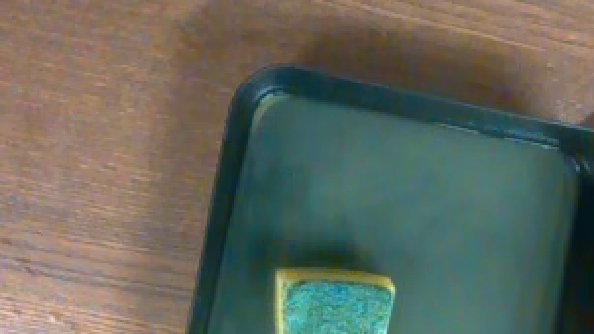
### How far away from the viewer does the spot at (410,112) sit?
12.5 in

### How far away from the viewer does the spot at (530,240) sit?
12.8 in

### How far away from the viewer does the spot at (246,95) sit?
11.8 in

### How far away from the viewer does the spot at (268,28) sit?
13.1 in

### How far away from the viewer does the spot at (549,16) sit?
13.2 in

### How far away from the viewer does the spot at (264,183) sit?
12.8 in

